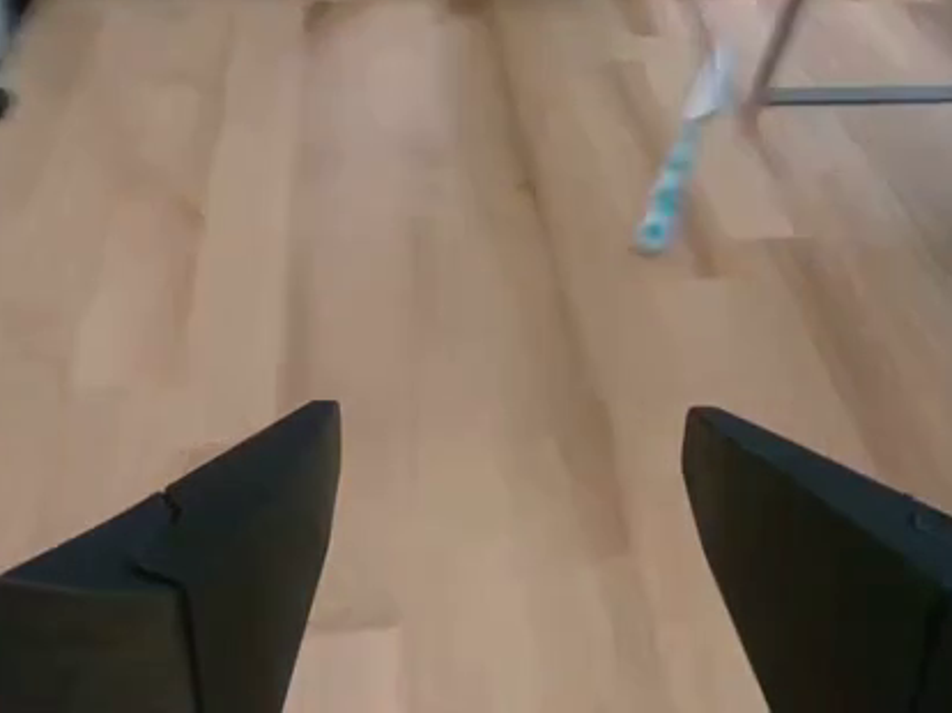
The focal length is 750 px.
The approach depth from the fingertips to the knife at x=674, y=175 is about 32.6 cm.
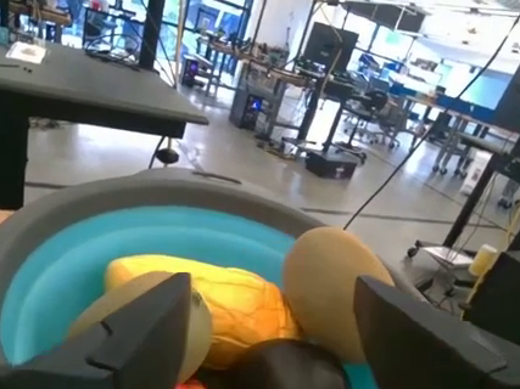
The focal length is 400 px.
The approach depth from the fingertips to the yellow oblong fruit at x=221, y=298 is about 7.8 cm.
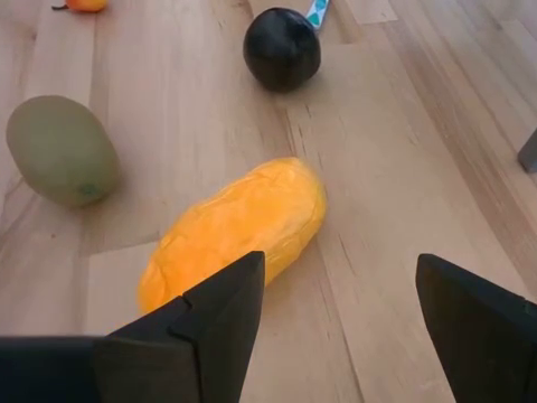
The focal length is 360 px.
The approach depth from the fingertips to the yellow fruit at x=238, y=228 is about 5.9 cm.
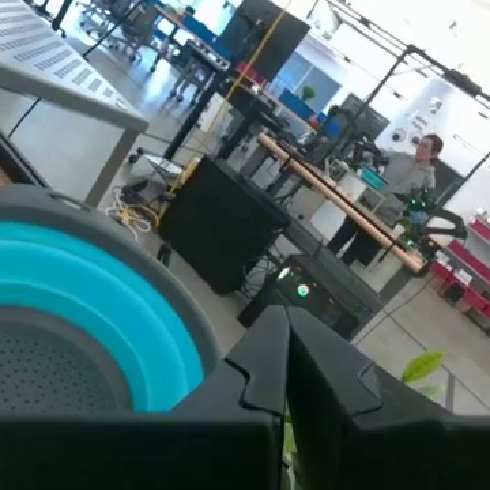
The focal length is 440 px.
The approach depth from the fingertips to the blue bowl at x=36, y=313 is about 18.1 cm.
